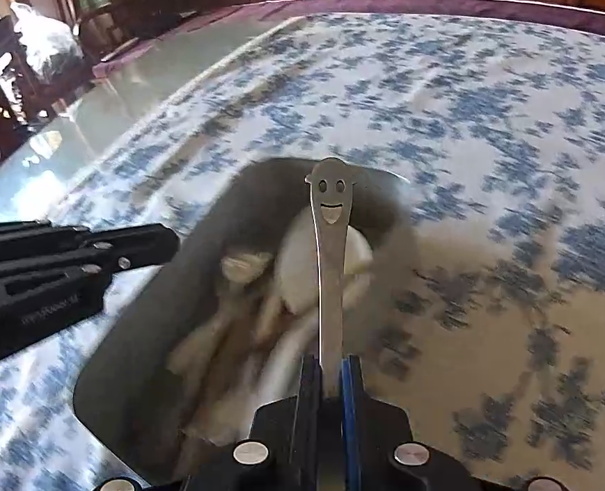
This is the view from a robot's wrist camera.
The actual distance between the tray at pixel <138, 352> and the metal spoon at pixel <331, 241> is close to 0.16 metres.
The range from the camera to pixel <567, 140> is 0.31 metres.
Measured in 3D, the distance from pixel <247, 17> to pixel <572, 323> is 1.45 metres.
The estimated depth of the metal spoon at pixel <331, 241> from the camera is 0.13 metres.
Checking the tray at pixel <138, 352> against pixel <247, 17>, the one with less depth is the tray at pixel <138, 352>.
The range from the camera to pixel <138, 41> is 1.52 metres.
